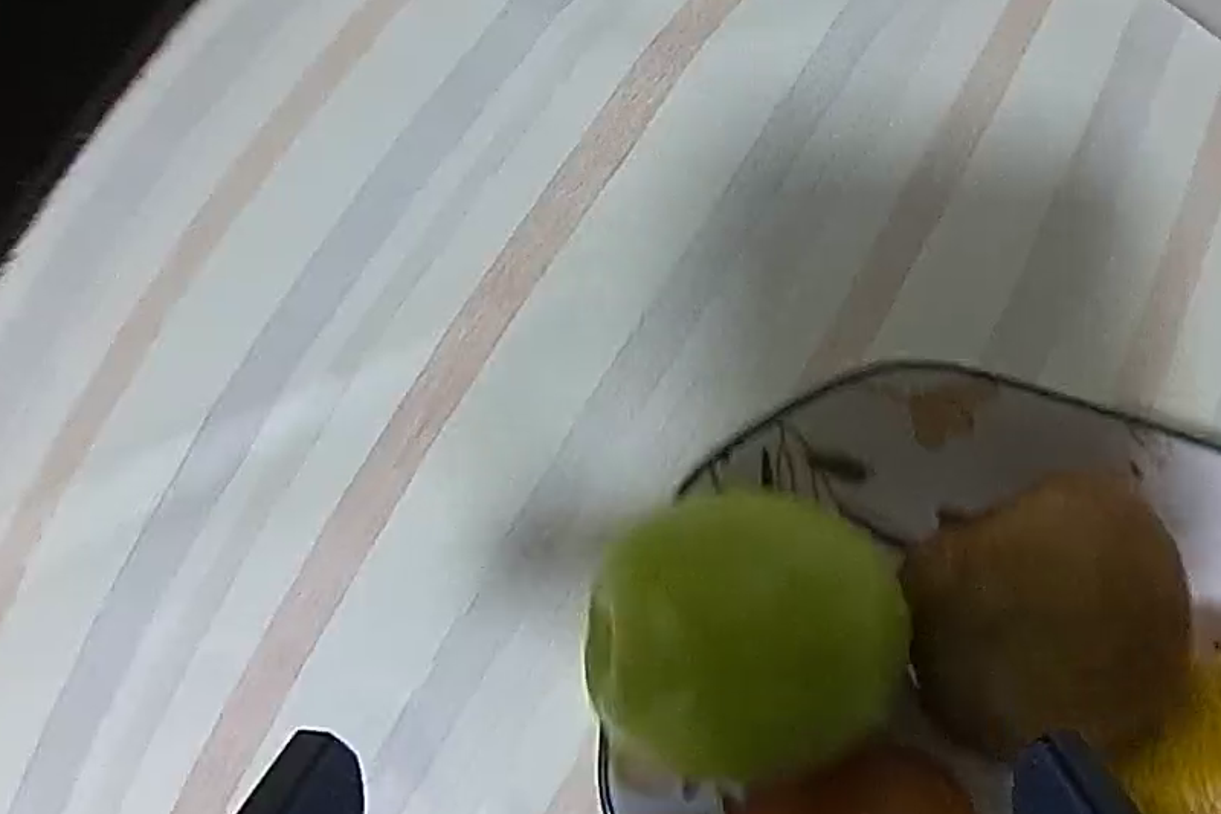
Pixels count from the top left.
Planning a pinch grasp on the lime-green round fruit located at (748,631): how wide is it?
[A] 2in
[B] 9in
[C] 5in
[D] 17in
[A]
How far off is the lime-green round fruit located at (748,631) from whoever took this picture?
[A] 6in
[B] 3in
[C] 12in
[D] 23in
[A]
